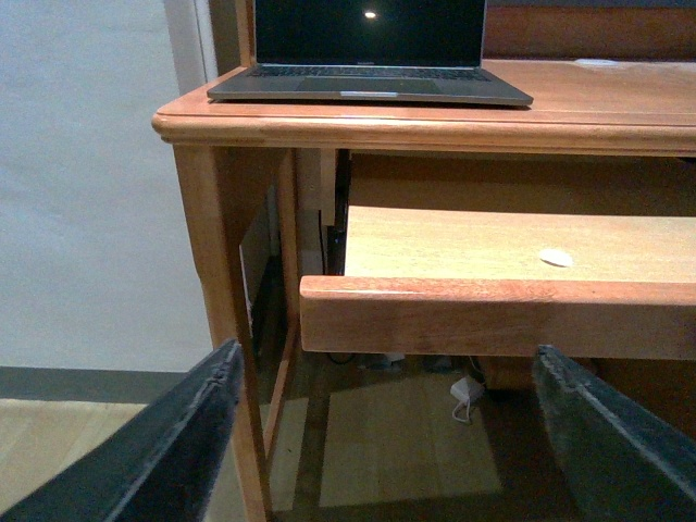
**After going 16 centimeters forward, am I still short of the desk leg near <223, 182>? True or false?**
true

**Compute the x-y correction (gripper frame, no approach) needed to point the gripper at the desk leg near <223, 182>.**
left 12.9 centimeters; down 7.0 centimeters

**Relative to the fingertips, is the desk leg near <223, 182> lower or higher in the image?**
higher

